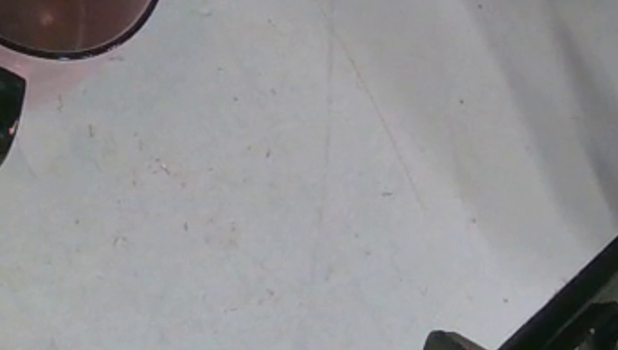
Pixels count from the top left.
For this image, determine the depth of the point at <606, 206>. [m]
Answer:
0.536 metres
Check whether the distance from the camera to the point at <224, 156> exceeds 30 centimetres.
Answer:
yes
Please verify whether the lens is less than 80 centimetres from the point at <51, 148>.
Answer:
yes
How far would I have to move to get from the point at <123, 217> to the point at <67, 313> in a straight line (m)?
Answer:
0.051 metres
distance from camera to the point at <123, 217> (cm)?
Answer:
34.8 centimetres
